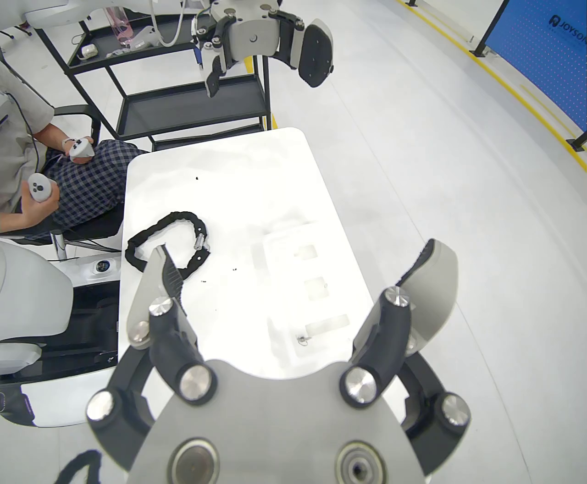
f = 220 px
- Nearer to camera: the key at (302, 339), or pixel (58, 86)? Tell me briefly.
- The key at (302, 339) is nearer the lens.
- does the black shelf cart at (183, 101) exceed 0.6 meters in distance from the camera
Write 1 for yes and 0 for no.
- 1
- Tell me how far into the scene pixel (98, 279) sits, measured from the camera. In m, please. Tell me briefly.
- 0.771 meters or so.
- Give me the range from the camera to pixel (360, 11). In m, please. Tell me briefly.
- About 2.401 meters from the camera.
- Quick check: how far is the key at (302, 339) from the black shelf cart at (183, 101)? In m, please. Tell me briefly.
- The distance is about 1.288 meters.
- How far away from the viewer does pixel (487, 367) sit? In m, please. Tell me briefly.
- Maybe 0.929 meters.
- Which sits closer to the camera, pixel (291, 227) or pixel (204, 117), in this frame? Tell me briefly.
- Pixel (291, 227) is the nearer one.
- What distance is pixel (126, 308) from the camera at? In m, please. Tell me briefly.
- Estimated at 0.507 meters.
